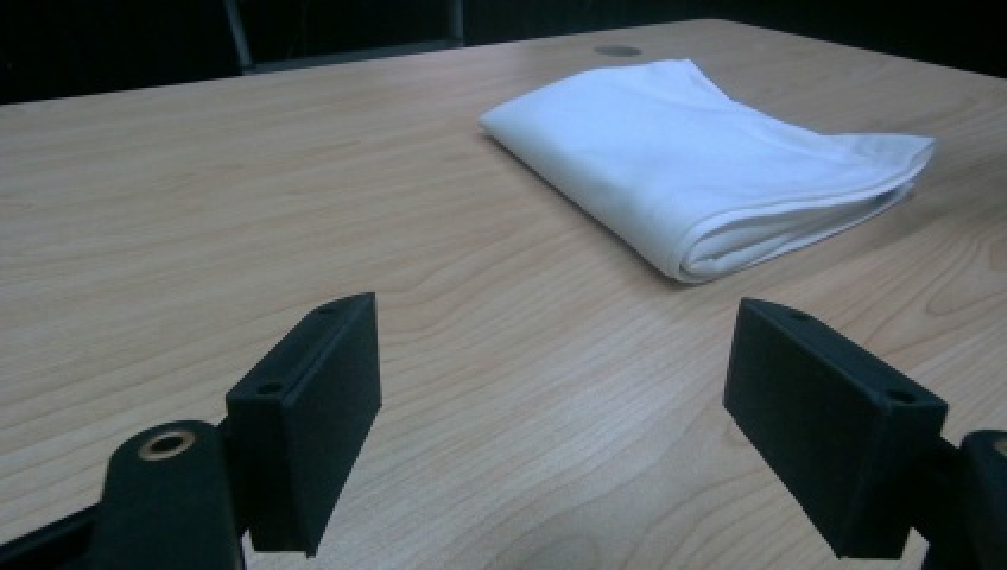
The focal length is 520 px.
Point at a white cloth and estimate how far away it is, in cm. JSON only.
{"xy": [723, 186], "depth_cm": 22.3}
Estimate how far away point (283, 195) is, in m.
0.272
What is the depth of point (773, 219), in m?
0.209
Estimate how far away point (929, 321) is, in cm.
19.6
